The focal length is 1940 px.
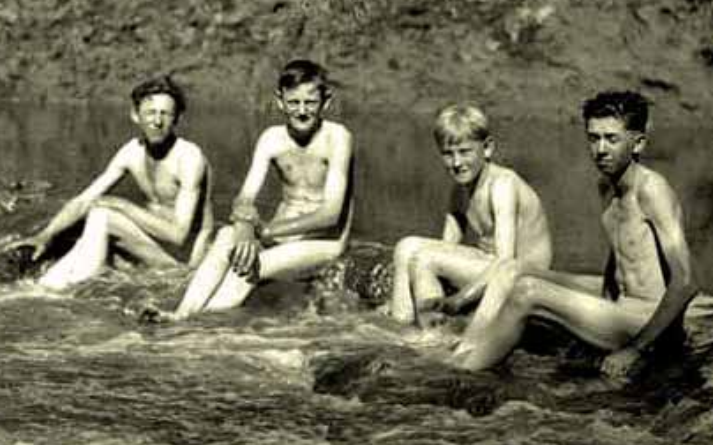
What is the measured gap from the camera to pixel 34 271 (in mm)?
11560

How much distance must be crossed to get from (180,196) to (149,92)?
25.1 inches

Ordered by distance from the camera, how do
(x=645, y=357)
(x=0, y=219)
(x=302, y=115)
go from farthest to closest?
(x=0, y=219), (x=302, y=115), (x=645, y=357)

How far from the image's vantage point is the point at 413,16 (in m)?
22.3

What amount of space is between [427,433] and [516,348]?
1.13 m

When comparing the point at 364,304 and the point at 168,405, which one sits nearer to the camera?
the point at 168,405

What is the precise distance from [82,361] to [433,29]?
43.2 ft

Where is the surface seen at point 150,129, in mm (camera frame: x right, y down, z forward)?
(-1185, -534, 11116)

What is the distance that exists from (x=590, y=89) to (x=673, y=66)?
3.42 ft

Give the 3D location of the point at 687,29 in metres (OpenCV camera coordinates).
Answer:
(3.64, -2.14, 21.57)

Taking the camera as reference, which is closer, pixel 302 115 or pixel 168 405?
pixel 168 405

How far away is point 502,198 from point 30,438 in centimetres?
271

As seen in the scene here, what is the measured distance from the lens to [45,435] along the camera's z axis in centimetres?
806

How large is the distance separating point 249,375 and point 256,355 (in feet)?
1.27

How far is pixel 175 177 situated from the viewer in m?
11.3

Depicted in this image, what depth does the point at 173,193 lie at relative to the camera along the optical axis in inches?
450

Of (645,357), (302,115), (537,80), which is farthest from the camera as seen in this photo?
(537,80)

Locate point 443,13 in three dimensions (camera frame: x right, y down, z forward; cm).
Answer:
(100, -240, 2227)

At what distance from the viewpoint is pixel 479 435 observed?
8.09 m

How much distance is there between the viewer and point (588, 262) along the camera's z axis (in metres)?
12.2

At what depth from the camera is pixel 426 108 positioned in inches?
822

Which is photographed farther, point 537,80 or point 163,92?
point 537,80

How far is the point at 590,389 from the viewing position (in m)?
8.64
